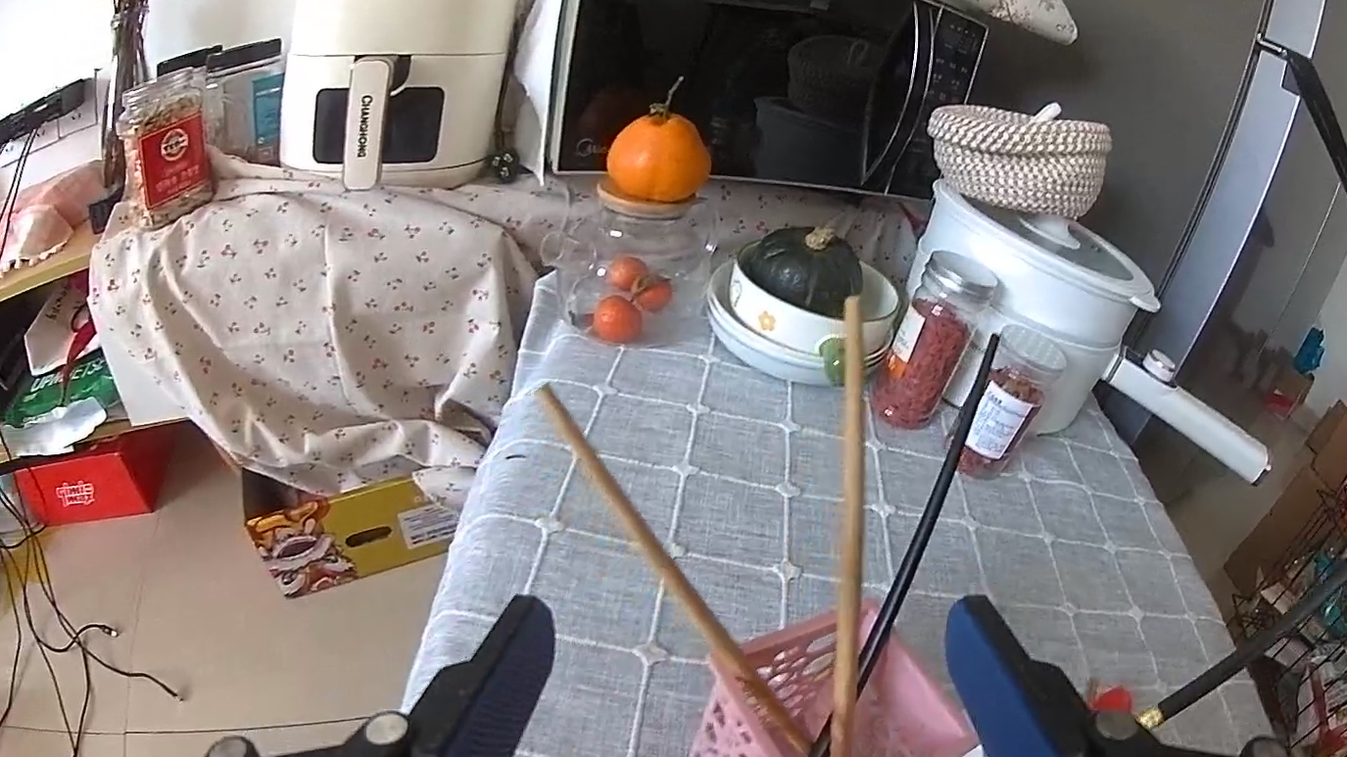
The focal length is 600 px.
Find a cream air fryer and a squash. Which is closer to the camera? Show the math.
Cream air fryer: pixel (407, 1), depth: about 34.7 cm
Squash: pixel (809, 271), depth: about 48.2 cm
Compare the depths: 34.7 < 48.2
Closer to the camera: cream air fryer
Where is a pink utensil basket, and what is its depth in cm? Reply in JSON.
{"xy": [907, 731], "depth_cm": 21.8}
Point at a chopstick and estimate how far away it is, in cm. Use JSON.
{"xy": [711, 629], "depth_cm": 18.7}
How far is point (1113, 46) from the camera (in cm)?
53.1
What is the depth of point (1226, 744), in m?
0.297
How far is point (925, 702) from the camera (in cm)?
20.9
